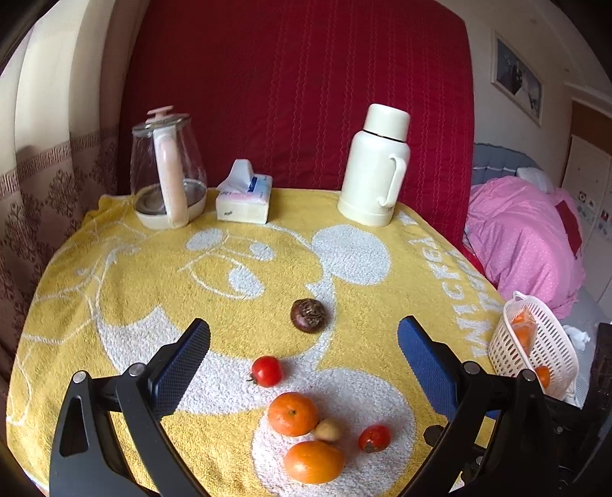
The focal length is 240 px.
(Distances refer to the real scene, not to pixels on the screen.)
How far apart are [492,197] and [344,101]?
1.124 meters

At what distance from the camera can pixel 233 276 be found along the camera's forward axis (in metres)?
0.300

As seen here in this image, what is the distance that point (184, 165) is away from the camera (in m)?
0.358

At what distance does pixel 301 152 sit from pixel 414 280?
71.5cm

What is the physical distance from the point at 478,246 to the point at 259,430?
143.2 cm

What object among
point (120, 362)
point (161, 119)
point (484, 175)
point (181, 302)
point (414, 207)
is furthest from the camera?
point (484, 175)

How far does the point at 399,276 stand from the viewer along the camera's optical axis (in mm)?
350

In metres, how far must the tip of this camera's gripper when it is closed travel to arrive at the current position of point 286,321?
0.136

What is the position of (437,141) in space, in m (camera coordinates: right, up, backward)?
(0.665, 0.549, -0.936)

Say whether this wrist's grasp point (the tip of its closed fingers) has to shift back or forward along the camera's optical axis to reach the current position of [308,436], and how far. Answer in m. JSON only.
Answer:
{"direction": "forward", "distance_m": 0.026}

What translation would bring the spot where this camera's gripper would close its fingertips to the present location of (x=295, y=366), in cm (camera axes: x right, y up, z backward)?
(-0.8, -7.8, -8.3)

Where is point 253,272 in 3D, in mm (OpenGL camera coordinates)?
(-67, -27, -310)

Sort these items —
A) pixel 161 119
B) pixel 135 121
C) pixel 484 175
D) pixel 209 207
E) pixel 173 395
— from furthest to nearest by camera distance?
pixel 484 175
pixel 135 121
pixel 209 207
pixel 161 119
pixel 173 395

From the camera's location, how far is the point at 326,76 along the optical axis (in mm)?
768

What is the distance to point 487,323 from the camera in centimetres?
27.9

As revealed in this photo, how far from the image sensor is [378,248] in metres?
0.395

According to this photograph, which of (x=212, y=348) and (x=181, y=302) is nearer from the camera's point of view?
(x=212, y=348)

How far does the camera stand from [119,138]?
692 millimetres

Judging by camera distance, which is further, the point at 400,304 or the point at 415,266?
the point at 415,266

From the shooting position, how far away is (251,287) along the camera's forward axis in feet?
0.959

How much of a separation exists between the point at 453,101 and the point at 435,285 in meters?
1.158

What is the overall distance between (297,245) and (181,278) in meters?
0.185

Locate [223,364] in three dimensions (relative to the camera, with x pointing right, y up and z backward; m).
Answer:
(-0.078, -0.109, -0.203)

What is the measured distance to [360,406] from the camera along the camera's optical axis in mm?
183

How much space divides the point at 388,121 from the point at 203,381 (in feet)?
1.585

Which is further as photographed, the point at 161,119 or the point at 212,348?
the point at 161,119

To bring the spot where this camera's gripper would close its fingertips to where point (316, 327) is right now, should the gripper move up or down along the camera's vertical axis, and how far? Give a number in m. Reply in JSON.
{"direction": "down", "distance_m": 0.045}
